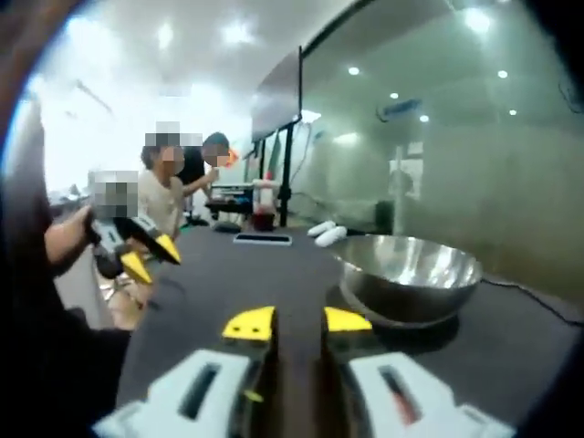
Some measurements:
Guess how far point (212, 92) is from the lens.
Approximately 2.246 metres.
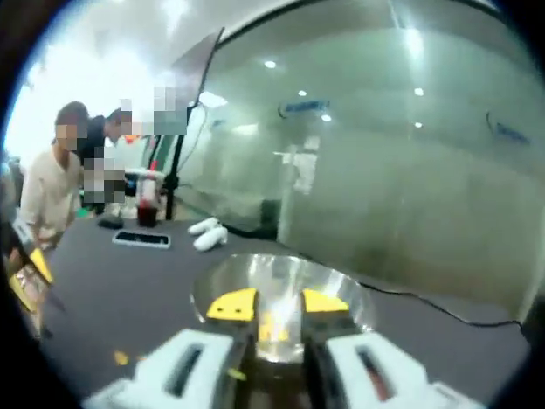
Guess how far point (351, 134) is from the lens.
Approximately 0.530 metres.
